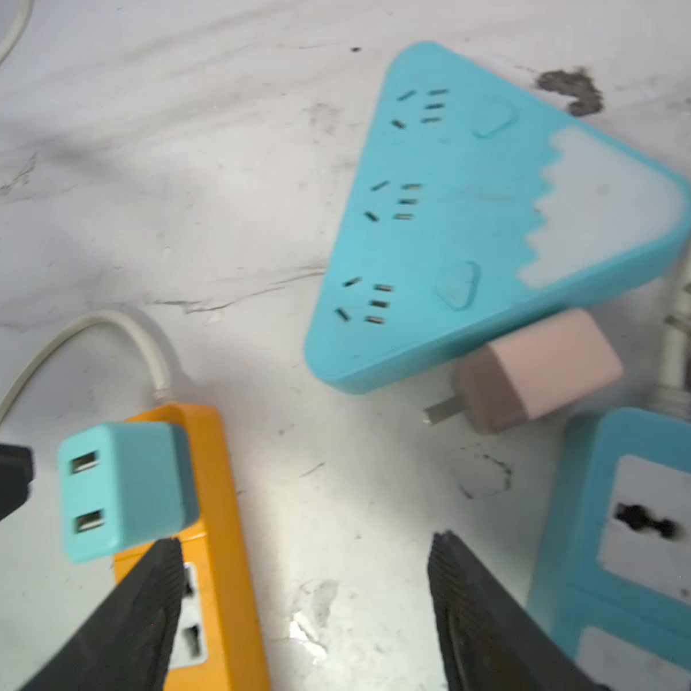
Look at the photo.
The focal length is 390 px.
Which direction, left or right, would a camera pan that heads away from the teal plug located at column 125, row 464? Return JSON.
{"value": "right"}
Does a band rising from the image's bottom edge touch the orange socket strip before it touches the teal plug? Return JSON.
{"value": "yes"}
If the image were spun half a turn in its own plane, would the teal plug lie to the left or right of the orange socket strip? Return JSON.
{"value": "right"}
